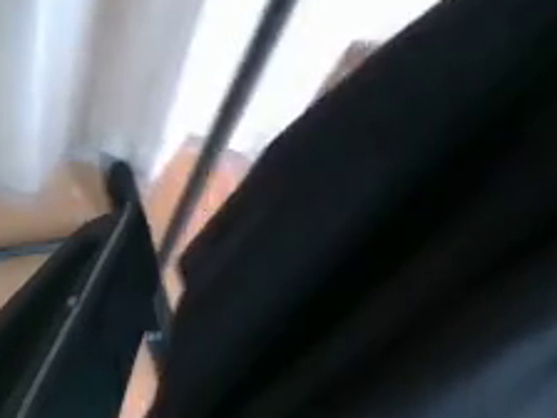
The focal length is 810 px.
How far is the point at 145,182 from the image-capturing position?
135.2 centimetres

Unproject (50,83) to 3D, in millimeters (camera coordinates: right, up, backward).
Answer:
(-271, 151, -1054)

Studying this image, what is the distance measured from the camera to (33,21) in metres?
0.934

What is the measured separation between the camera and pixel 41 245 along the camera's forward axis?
1267 millimetres

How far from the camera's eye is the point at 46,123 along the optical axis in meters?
1.132

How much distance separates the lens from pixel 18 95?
41.51 inches

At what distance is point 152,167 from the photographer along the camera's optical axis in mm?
1316

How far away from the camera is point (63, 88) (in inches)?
44.05

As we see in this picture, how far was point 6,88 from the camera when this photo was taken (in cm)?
105.3

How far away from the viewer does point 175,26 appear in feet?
3.407

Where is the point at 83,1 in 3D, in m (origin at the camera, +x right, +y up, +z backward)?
(-0.218, 0.236, -0.992)
